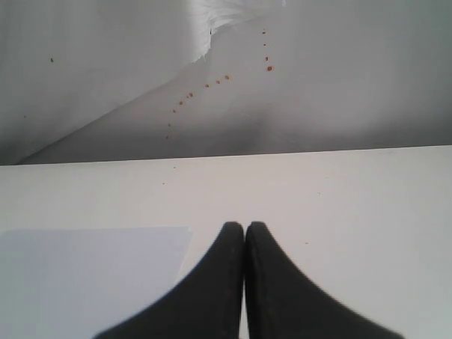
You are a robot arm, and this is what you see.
Figure out the distance from the fingertips to the paper at [72, 283]. around 424mm
